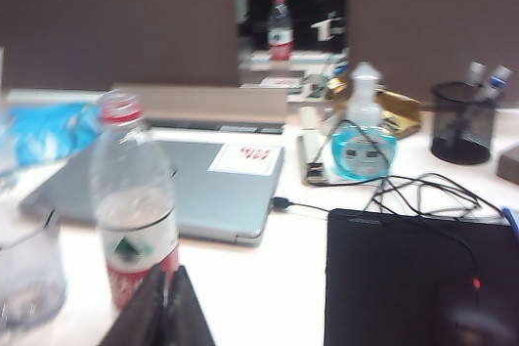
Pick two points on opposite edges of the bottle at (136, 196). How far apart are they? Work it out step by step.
Real size ≈ 6.3 cm
Opposite edges: (93, 202), (172, 192)
Size in the image = √((172 − 93)² + (202 − 192)²) = 80 px
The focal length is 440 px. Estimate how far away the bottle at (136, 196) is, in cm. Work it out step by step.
Distance from the camera = focal length × real size ÷ size in the image = 440 × 6.3 ÷ 80 = 34.6 cm
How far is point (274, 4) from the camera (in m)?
0.809
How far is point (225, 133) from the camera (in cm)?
80.8
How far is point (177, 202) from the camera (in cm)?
56.0
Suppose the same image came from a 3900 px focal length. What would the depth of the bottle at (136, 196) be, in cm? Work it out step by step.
Distance from the camera = focal length × real size ÷ size in the image = 3900 × 6.3 ÷ 80 = 307.1 cm
